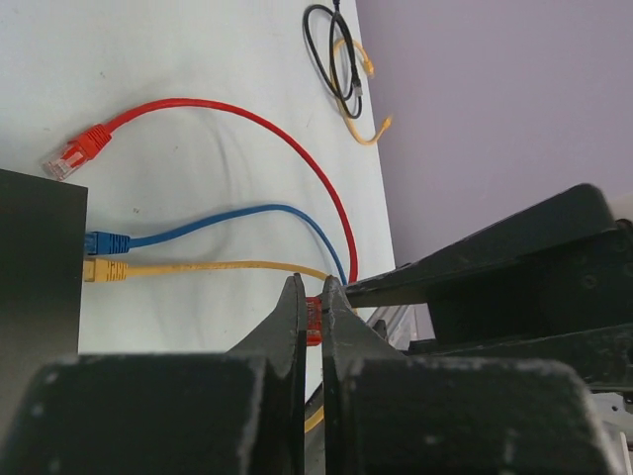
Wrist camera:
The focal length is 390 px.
axial distance tip to the red plug at x=82, y=148: 10.0 cm
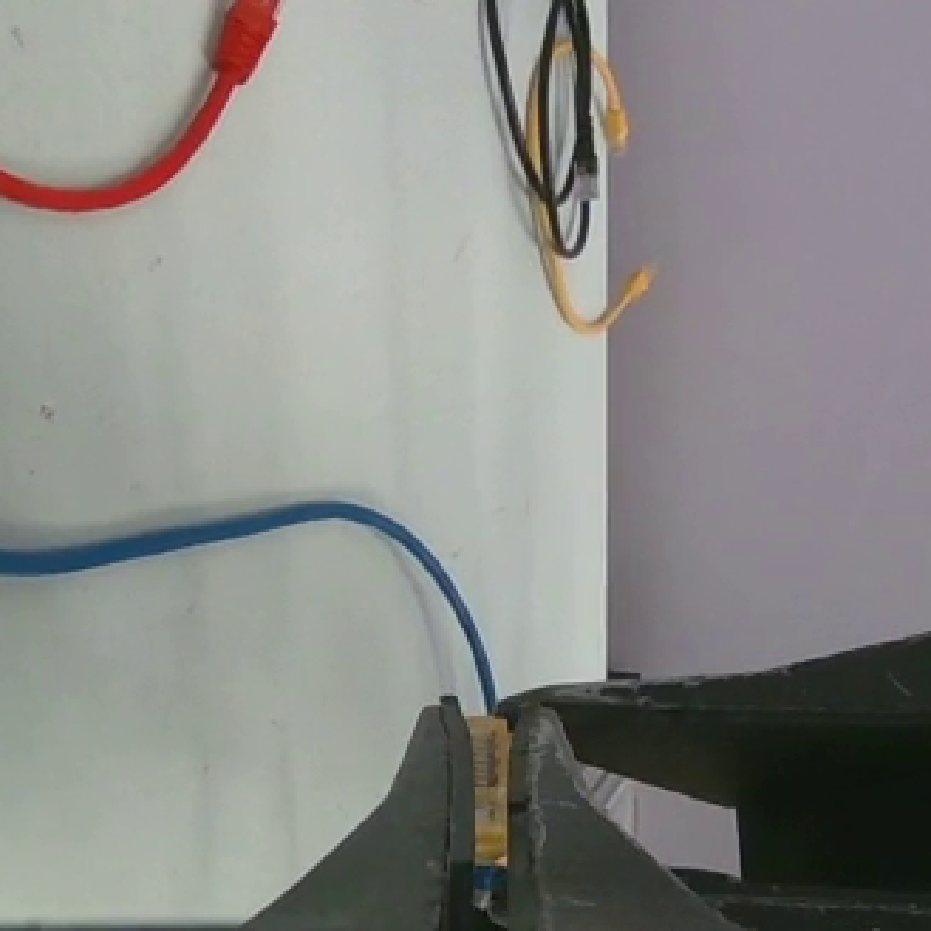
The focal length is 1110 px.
axial distance tip to the red plug at x=253, y=18: 25.6 cm
